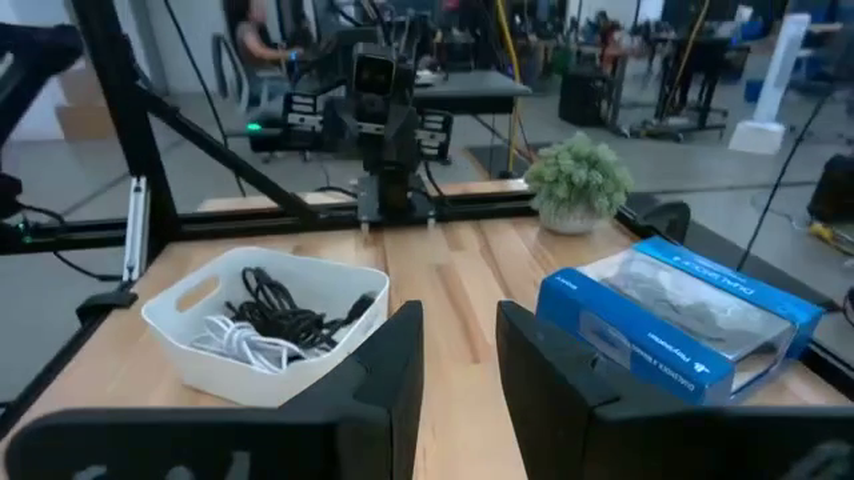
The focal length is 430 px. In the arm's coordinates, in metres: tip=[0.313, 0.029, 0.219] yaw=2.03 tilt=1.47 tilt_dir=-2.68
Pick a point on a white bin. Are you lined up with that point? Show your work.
White bin: pixel (327, 284)
Where the gripper would land if it went straight down: below the picture
Offset right in the picture ≈ -0.117 m
Offset up in the picture ≈ 0.300 m
Picture right, in the arm's axes = (cos(yaw), sin(yaw)) = (cos(2.03), sin(2.03)) = (-0.443, 0.896)
Picture up, in the arm's axes = (-sin(yaw), cos(yaw)) = (-0.896, -0.443)
Move = offset right × picture right + offset up × picture up = -0.117 × (-0.443, 0.896) + 0.300 × (-0.896, -0.443) = (-0.217, -0.238) m
New position = tip + move = (0.313, 0.029) + (-0.217, -0.238) = (0.096, -0.209) m
Distance to move = √((-0.217)² + (-0.238)²) = 0.322 m
Lined up (within 0.02 m)? 0.322 ≥ 0.02, so no
